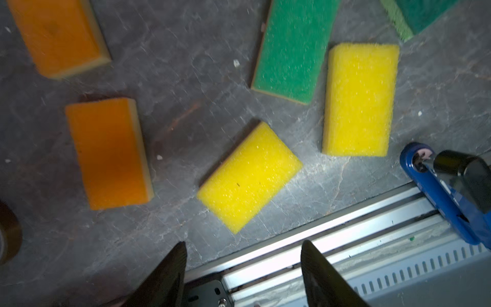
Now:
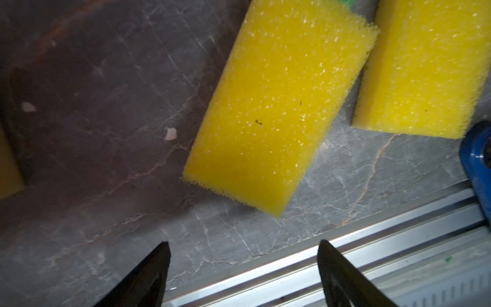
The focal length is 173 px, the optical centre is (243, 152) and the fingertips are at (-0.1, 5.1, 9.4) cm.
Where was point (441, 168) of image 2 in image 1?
[389, 174]
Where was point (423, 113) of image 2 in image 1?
[357, 145]
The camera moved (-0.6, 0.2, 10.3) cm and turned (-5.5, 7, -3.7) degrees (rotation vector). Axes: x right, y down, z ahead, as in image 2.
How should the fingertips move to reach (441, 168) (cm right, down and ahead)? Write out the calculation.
In image 1: (389, 174)
Lens distortion: small
Without the rotation = (389, 174) rotated by (5.5, -7, 3.7) degrees = (354, 164)
Parallax in x = 354 - 441 = -87 px
Pixels from centre = 354 - 243 = 111 px
Depth = (focal length * move right - pixels from centre * move ahead) / parallax = (173 * (-0.6) - 111 * 10.3) / (-87) = (-103.8 - 1143.3) / (-87) = -1247.1 / (-87) = 14.3 cm
Right of the camera = (x - centre x) * depth / focal length = (441 - 243) * 14.3 / 173 = 16.4 cm
Down from the camera = (y - centre y) * depth / focal length = (168 - 152) * 14.3 / 173 = 1.3 cm
From the fingertips = (right, down, depth) - fingertips = (16.4, 1.3, 14.3) - (-0.1, 5.1, 9.4) = (16.5, -3.8, 4.9) cm
Is that point where the fingertips would close? no
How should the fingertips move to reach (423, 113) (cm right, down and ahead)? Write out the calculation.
In image 1: (357, 145)
Lens distortion: small
Without the rotation = (357, 145) rotated by (5.5, -7, 3.7) degrees = (330, 136)
Parallax in x = 330 - 423 = -93 px
Pixels from centre = 330 - 243 = 87 px
Depth = (focal length * move right - pixels from centre * move ahead) / parallax = (173 * (-0.6) - 87 * 10.3) / (-93) = (-103.8 - 896.1) / (-93) = -999.9 / (-93) = 10.8 cm
Right of the camera = (x - centre x) * depth / focal length = (423 - 243) * 10.8 / 173 = 11.2 cm
Down from the camera = (y - centre y) * depth / focal length = (113 - 152) * 10.8 / 173 = -2.4 cm
From the fingertips = (right, down, depth) - fingertips = (11.2, -2.4, 10.8) - (-0.1, 5.1, 9.4) = (11.3, -7.5, 1.4) cm
Is that point where the fingertips would close? no
